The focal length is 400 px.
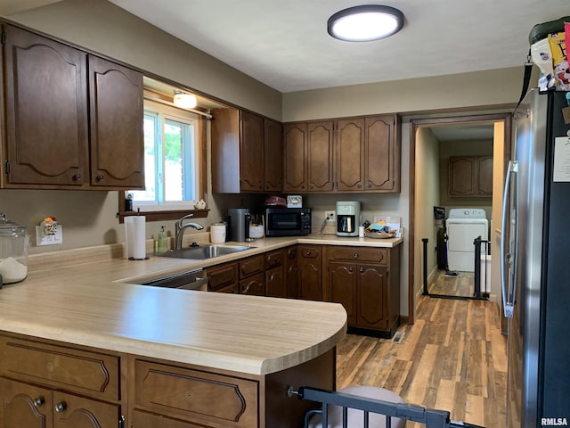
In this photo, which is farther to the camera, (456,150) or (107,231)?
(456,150)

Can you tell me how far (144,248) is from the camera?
8.68ft

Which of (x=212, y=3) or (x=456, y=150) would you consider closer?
(x=212, y=3)

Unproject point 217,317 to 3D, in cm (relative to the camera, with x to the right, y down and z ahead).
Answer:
(-22, 34, 132)

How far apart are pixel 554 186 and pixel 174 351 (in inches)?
59.9

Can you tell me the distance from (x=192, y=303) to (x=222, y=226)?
2.16m

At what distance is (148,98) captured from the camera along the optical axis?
3014mm

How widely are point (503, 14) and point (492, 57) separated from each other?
866 mm

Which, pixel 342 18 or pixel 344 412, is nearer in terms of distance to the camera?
pixel 344 412

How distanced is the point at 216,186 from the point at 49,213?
5.45 feet

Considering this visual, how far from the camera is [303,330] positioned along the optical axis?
3.94 feet

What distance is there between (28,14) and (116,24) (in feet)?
1.88

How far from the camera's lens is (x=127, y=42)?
2.44 metres

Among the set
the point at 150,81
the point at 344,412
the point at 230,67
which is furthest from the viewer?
the point at 230,67

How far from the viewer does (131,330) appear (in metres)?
1.20

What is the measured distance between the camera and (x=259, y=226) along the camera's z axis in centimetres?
401

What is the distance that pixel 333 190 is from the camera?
4.22 m

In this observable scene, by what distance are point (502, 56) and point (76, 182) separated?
10.7 ft

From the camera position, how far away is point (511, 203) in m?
1.99

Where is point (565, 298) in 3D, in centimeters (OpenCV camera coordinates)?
(110, 33, 158)

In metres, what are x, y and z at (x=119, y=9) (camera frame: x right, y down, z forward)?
(-0.98, -1.21, 2.38)

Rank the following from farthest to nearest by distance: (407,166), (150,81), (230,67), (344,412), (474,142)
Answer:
(474,142)
(407,166)
(230,67)
(150,81)
(344,412)

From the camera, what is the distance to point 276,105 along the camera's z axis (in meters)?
4.33
